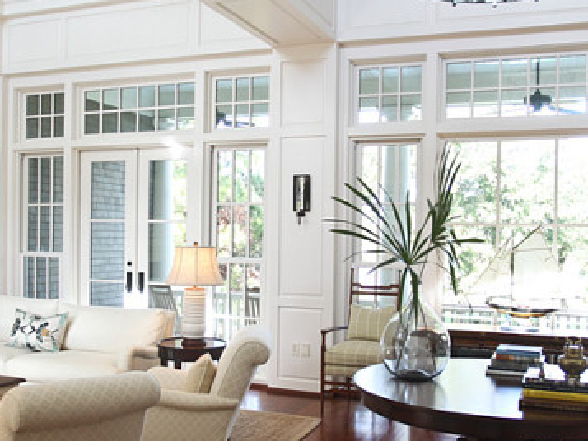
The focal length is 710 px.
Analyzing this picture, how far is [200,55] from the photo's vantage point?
21.1 ft

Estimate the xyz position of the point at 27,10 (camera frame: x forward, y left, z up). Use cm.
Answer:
(702, 261, 205)

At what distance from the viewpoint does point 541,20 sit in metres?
5.44

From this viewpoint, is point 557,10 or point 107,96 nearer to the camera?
point 557,10

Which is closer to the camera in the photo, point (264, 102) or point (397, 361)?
point (397, 361)

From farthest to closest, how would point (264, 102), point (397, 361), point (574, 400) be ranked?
point (264, 102) > point (397, 361) > point (574, 400)

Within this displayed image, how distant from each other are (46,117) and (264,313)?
3.06 m

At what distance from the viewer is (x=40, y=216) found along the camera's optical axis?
7.20m

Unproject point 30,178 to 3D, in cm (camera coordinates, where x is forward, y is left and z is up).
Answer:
(730, 270, 43)

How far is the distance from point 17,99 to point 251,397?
3949 millimetres

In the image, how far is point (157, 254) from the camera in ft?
22.0

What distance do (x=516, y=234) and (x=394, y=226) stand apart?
1.00 meters

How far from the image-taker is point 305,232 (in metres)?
6.00

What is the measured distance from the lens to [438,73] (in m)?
5.77

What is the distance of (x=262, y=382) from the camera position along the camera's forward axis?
20.3ft

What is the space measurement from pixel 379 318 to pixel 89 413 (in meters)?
3.21

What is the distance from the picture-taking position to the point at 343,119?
6021 millimetres

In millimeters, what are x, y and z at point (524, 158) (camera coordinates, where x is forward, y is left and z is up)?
(5612, -1815, 484)

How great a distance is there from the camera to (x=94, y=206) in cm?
693

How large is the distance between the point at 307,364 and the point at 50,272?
289 cm

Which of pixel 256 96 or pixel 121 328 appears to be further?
pixel 256 96

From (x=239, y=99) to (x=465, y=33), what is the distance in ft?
6.70

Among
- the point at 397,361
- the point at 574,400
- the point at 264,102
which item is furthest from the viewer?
the point at 264,102
